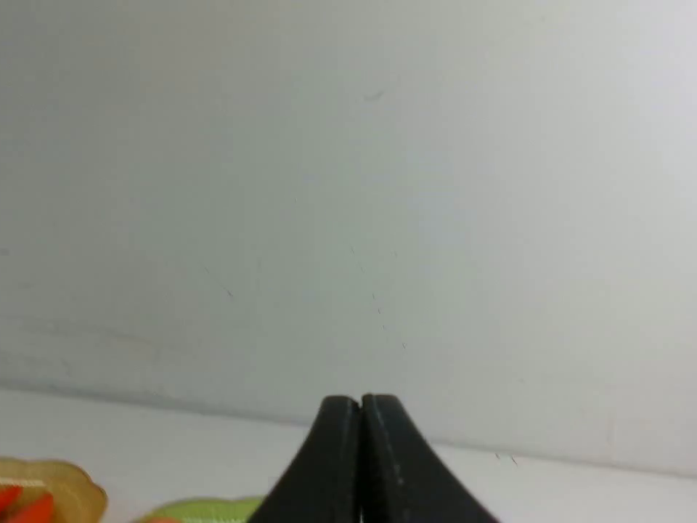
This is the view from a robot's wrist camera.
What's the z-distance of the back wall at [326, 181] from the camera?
That's 68.3 cm.
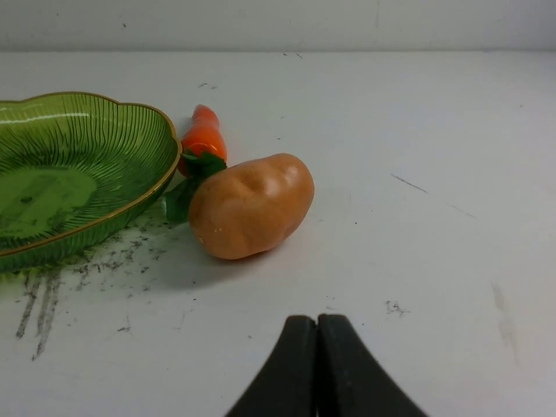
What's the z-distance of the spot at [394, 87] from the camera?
That's 62.5 cm.
